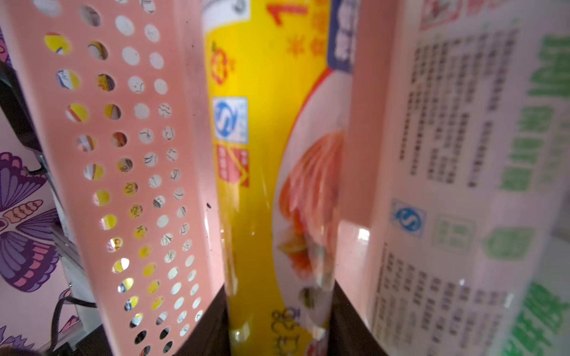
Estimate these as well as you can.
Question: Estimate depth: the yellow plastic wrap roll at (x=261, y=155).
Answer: approximately 52 millimetres

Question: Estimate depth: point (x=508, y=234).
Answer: approximately 54 millimetres

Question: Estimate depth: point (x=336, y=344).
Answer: approximately 68 millimetres

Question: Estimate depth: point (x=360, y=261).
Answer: approximately 124 millimetres

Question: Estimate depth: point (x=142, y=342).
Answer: approximately 148 millimetres

